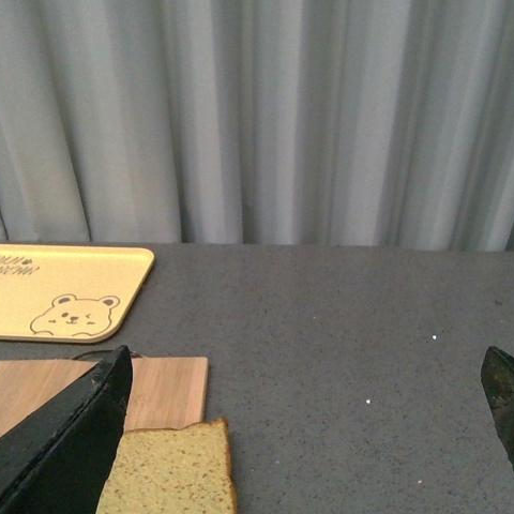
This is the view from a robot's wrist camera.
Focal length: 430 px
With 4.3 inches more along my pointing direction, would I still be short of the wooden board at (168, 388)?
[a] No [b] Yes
b

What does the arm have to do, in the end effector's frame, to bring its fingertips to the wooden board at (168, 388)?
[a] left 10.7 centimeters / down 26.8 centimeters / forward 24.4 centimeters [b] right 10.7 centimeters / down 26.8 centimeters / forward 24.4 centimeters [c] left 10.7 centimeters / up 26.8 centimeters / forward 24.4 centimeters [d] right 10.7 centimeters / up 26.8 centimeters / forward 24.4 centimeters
a

